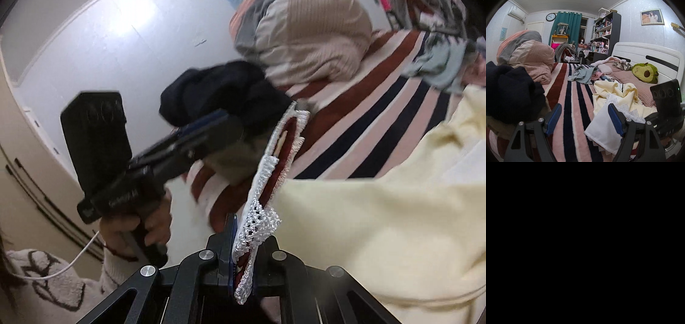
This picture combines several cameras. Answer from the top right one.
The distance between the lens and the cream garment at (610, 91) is 46.3 centimeters.
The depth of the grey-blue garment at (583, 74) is 67.5 centimeters.
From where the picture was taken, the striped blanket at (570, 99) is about 39.1 centimeters away.
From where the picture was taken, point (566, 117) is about 27.4 centimeters away.
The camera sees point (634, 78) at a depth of 73.4 centimeters.
